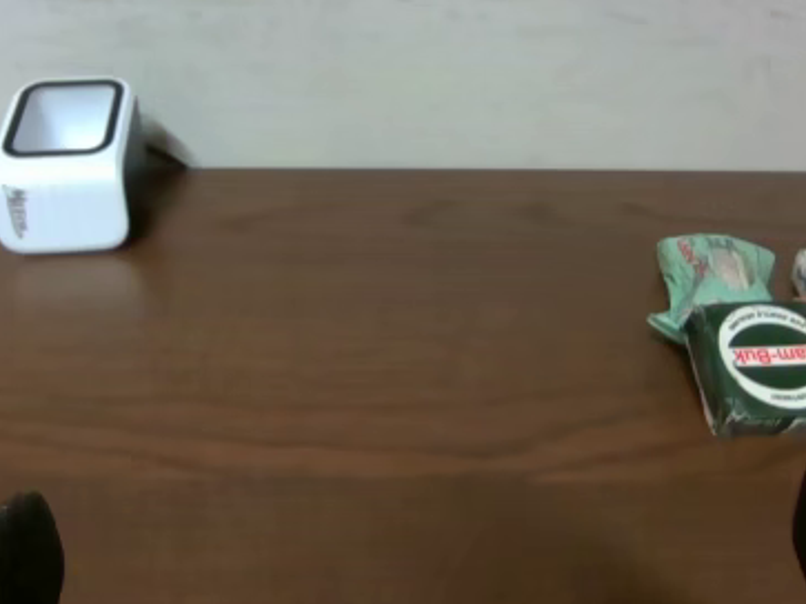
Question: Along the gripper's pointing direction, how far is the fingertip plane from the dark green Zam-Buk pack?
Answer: 21.4 centimeters

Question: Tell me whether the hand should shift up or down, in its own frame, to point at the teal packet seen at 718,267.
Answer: down

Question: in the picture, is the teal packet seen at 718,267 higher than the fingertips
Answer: yes

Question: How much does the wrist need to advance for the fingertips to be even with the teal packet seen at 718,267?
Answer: 31.2 centimeters

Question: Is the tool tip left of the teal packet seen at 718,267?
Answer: yes

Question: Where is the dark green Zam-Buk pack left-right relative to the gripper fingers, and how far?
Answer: right: 16.9 centimeters

